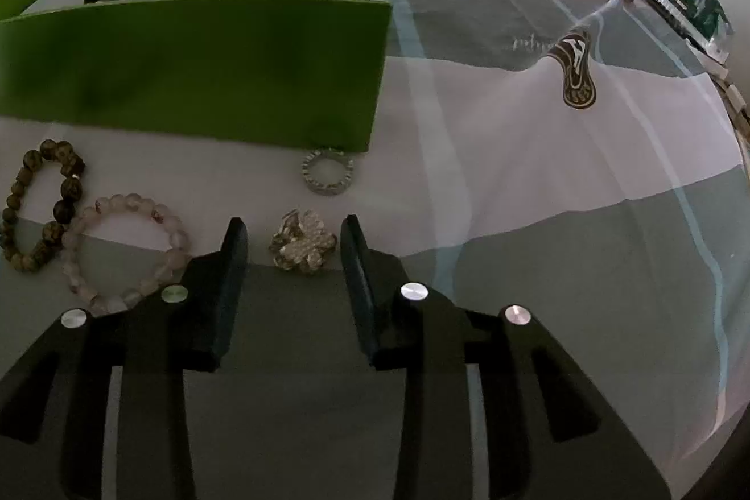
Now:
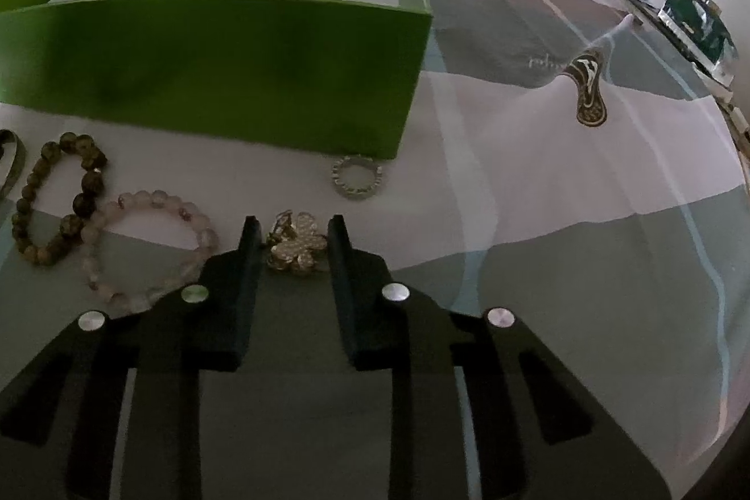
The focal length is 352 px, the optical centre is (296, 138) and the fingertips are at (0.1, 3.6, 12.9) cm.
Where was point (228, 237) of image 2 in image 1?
[200, 238]
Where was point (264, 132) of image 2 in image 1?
[239, 130]
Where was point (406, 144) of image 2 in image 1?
[379, 136]
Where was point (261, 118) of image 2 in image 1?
[231, 116]
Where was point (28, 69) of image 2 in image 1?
[9, 79]
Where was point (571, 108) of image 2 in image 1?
[557, 90]
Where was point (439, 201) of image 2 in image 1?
[413, 194]
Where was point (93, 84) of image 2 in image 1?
[74, 91]
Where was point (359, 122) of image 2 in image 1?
[329, 115]
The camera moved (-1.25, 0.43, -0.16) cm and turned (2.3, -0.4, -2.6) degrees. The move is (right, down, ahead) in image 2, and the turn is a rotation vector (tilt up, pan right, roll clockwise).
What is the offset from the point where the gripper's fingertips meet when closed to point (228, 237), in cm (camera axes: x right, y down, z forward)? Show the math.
Match in image 1: (200, 238)
Lens distortion: too large to triangulate
Estimated depth ~ 13.2 cm
Right of the camera ~ -2.7 cm
Down from the camera ~ 3.9 cm
From the fingertips = (right, down, depth) - fingertips = (-2.7, 3.9, 13.2) - (0.1, 3.6, 12.9) = (-2.8, 0.3, 0.3) cm
Would the fingertips close on that exact spot? maybe
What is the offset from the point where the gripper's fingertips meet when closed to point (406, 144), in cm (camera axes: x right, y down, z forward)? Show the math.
Match in image 1: (379, 136)
Lens distortion: small
With the camera's turn undone = (379, 136) rotated by (-2.3, 0.4, 2.6) degrees = (381, 154)
Parallax in x = 381 - 406 = -25 px
Pixels from centre = 381 - 296 = 85 px
Depth = (focal length * move right - pixels from centre * move ahead) / parallax = (352 * (-1.25) - 85 * (-0.16)) / (-25) = (-440 - (-13.6)) / (-25) = -426.4 / (-25) = 17.1 cm
Right of the camera ~ 5.5 cm
Down from the camera ~ 0.3 cm
From the fingertips = (right, down, depth) - fingertips = (5.5, 0.3, 17.1) - (0.1, 3.6, 12.9) = (5.4, -3.3, 4.2) cm
Would the fingertips close on that exact spot? no
